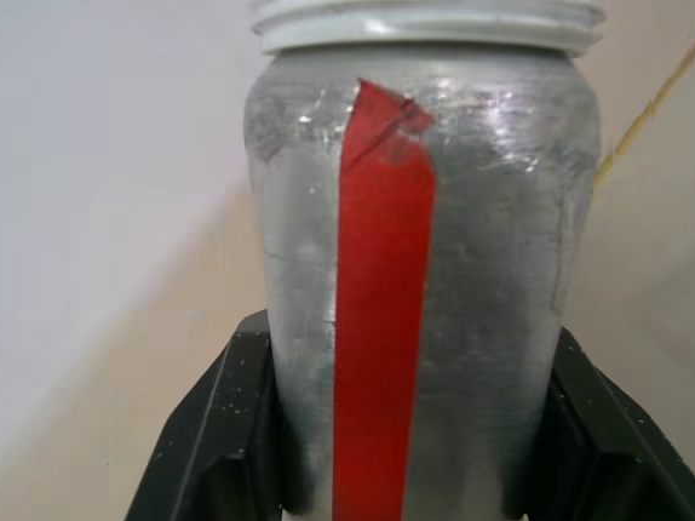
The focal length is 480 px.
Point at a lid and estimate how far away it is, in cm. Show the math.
Position in the image: (361, 18)
Endpoints: (253, 27), (595, 27)
Apparent size = 595 - 253 = 342 px
Actual size ≈ 4.2 cm
Depth = focal length × actual size / apparent size = 480 × 4.2 / 342 = 5.9 cm
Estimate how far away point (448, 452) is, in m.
0.062
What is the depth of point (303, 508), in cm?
7.1
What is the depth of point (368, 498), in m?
0.065
